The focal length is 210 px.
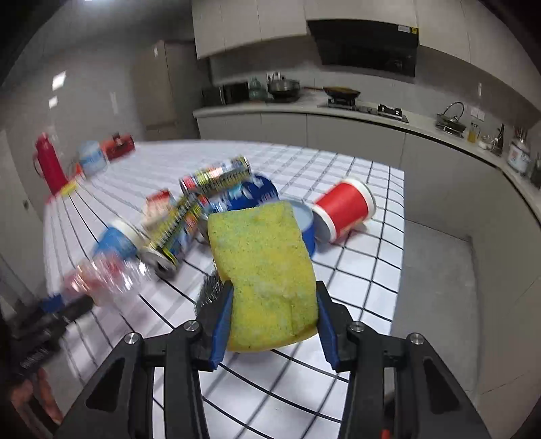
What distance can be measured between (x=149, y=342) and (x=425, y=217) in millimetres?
1886

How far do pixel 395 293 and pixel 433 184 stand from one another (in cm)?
152.8

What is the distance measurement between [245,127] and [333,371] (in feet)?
6.483

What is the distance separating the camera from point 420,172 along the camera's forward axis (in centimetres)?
120.9

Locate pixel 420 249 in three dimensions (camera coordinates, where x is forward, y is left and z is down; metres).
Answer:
(1.274, -1.108, 0.131)

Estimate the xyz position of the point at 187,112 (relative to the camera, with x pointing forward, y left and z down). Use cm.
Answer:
(192.8, 97.8, -136.1)

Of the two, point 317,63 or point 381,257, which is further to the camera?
point 317,63

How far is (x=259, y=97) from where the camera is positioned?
1.833m

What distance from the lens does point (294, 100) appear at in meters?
1.664

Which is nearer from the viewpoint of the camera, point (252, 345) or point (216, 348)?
point (216, 348)

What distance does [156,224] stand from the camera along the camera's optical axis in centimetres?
28.0

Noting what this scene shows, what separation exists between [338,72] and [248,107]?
94.0 centimetres

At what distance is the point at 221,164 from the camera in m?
0.360

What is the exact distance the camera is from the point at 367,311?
188 mm

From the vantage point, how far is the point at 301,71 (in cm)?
159.7

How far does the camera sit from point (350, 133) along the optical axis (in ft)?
4.393

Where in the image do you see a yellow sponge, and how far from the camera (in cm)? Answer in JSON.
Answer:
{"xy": [263, 269], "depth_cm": 11.3}

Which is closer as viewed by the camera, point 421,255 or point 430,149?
point 430,149

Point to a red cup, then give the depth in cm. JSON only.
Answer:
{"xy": [344, 209], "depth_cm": 23.9}
